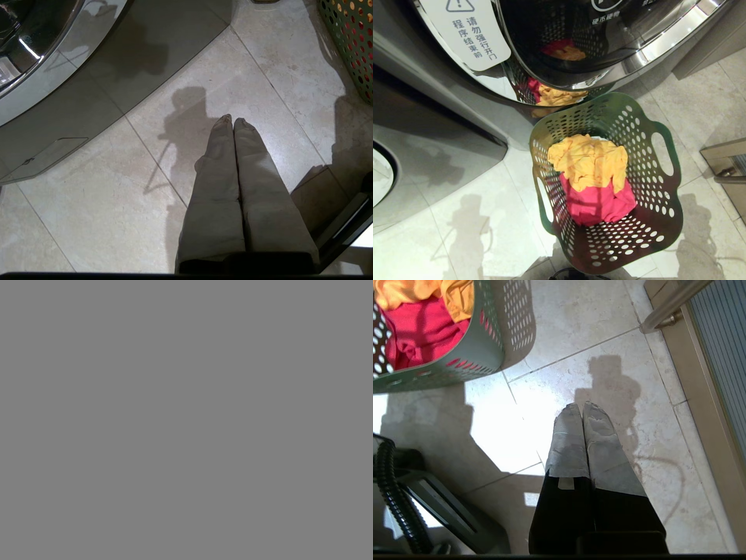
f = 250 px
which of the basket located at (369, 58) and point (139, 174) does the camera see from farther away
Point (139, 174).

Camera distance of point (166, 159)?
Around 62.6 cm.

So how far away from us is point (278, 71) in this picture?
Around 58.0 cm.

